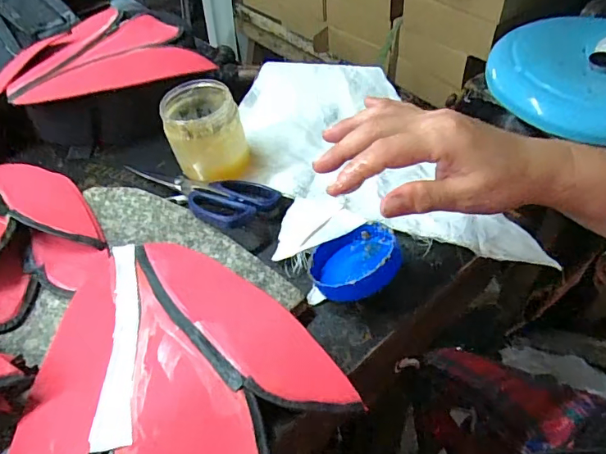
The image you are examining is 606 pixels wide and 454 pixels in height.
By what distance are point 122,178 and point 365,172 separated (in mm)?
330

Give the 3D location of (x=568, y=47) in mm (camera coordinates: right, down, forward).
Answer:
(397, -269, 703)

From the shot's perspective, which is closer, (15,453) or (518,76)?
(15,453)

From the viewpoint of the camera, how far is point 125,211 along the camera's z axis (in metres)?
0.456

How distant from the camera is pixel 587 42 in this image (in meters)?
0.697

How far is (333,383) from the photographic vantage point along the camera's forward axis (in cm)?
33.0

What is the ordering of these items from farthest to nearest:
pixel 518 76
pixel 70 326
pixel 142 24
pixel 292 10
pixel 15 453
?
pixel 292 10
pixel 518 76
pixel 142 24
pixel 70 326
pixel 15 453

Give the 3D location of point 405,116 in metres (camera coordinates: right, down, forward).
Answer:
(0.068, -0.073, 0.312)

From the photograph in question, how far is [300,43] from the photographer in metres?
1.318

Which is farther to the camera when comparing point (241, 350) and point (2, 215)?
point (2, 215)

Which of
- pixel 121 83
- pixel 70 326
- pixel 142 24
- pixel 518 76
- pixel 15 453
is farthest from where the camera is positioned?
pixel 518 76

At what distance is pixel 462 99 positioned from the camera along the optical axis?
744mm

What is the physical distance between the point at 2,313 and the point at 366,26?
947 mm

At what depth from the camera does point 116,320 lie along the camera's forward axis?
0.361 m

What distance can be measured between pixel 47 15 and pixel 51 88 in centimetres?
28.0

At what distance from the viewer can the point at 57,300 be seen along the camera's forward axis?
386 millimetres

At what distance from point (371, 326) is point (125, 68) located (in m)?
0.412

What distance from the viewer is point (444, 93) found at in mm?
994

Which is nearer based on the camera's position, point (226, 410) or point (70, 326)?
point (226, 410)

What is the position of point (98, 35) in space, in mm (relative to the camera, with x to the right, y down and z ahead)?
(-260, -244, 600)

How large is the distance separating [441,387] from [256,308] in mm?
310

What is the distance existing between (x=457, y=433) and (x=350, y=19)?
90.4cm

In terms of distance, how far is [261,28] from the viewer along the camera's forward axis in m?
1.454
